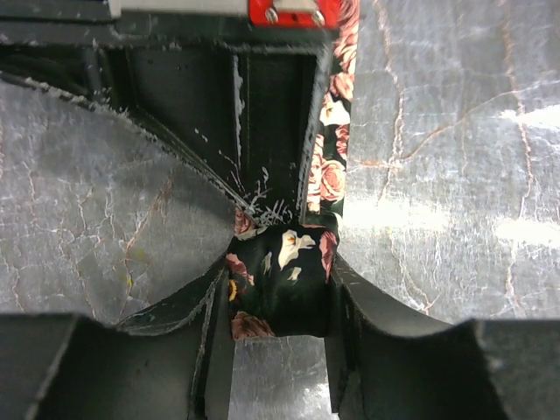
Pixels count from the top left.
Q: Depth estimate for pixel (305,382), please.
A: I'd estimate 151 millimetres.
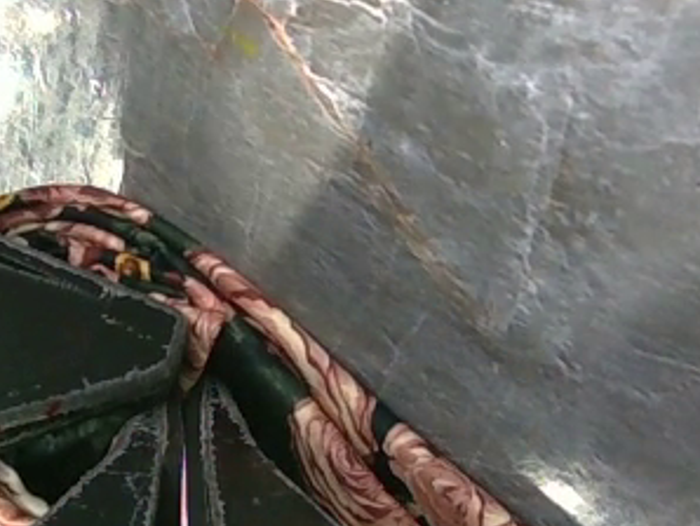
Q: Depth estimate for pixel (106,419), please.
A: I'd estimate 124 millimetres.
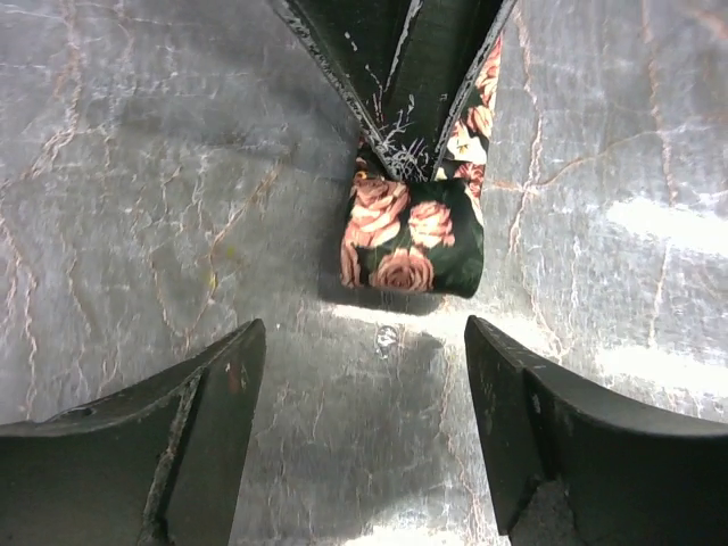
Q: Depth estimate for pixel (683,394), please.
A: I'd estimate 184 millimetres.
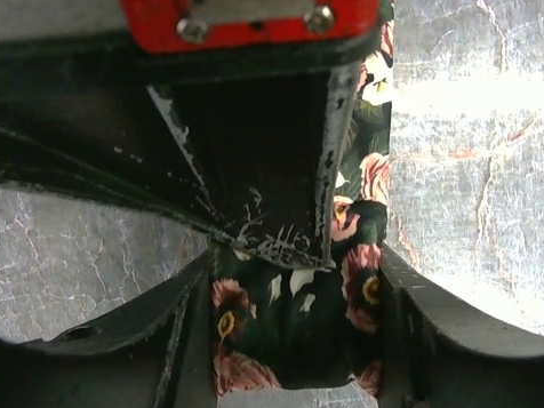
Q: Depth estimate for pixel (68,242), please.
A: I'd estimate 163 millimetres.
